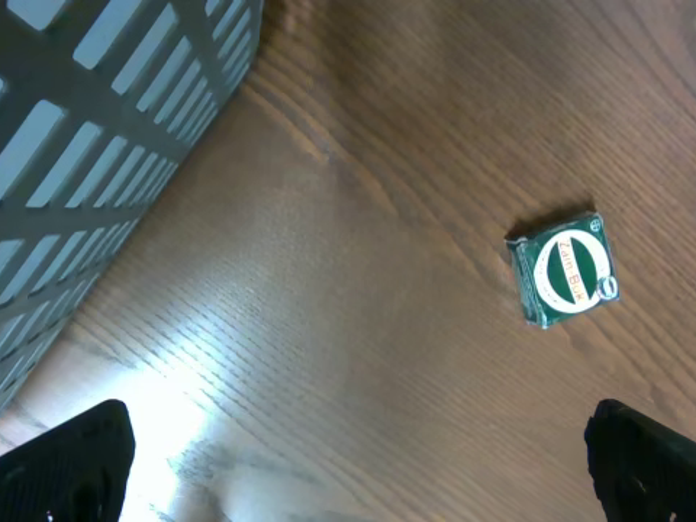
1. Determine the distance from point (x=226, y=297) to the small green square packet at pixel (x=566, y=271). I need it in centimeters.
22.8 cm.
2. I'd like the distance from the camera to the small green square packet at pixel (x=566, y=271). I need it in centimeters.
31.4 cm.
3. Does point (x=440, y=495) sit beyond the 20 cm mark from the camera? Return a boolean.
True
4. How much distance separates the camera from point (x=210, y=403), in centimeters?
31.6 cm.
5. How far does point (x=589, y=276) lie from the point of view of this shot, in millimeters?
316 mm.
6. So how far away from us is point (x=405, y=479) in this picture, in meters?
0.336 m.
